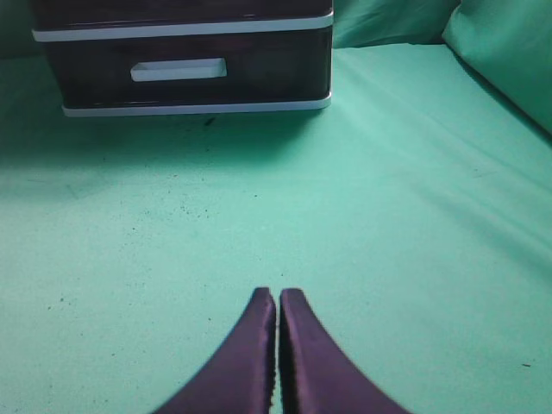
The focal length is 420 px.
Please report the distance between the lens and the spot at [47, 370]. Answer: 248 mm
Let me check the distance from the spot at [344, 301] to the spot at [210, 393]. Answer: 212 mm
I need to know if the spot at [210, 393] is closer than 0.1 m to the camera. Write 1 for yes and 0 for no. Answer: 1
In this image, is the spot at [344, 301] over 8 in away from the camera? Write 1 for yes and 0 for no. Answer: 1
